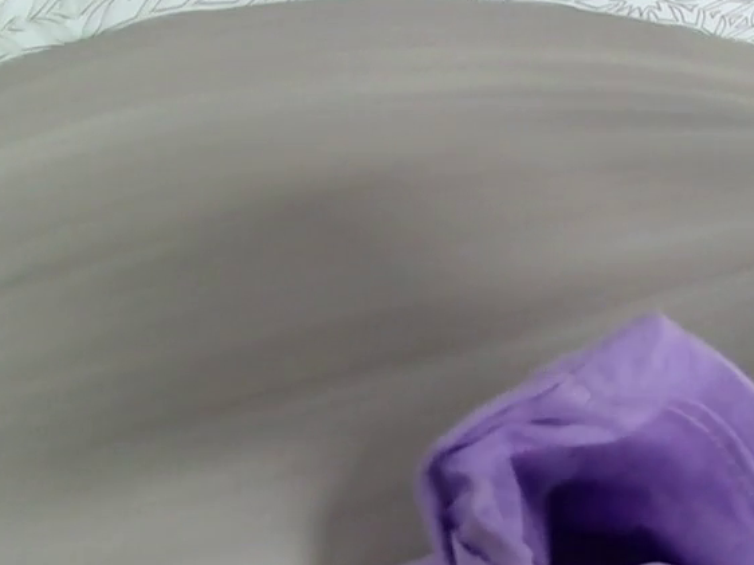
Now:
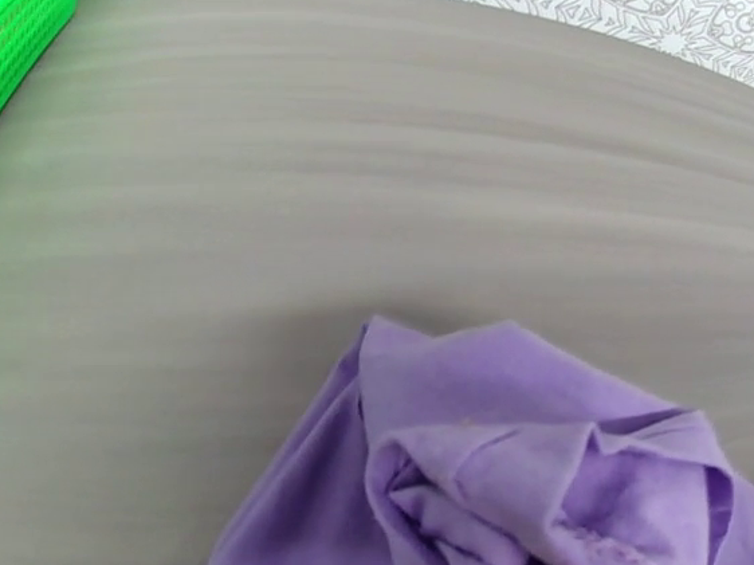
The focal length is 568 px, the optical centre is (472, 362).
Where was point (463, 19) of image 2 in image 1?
[304, 25]
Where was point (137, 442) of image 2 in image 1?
out of view
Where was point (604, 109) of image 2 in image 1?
[552, 167]
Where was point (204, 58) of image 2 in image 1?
out of view
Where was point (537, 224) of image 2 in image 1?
hidden
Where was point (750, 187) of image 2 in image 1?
out of view
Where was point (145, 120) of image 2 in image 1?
out of view
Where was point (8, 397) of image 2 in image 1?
out of view
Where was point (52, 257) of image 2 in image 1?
out of view
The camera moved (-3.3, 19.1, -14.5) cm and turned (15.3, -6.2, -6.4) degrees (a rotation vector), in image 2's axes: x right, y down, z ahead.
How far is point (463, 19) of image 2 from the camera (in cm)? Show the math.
Same point in image 1: (304, 25)
Lens distortion: too large to triangulate
Depth by eye ≈ 42.2 cm
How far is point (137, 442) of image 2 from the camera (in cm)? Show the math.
Same point in image 1: out of view, so can't triangulate
Depth by eye ≈ 18.9 cm
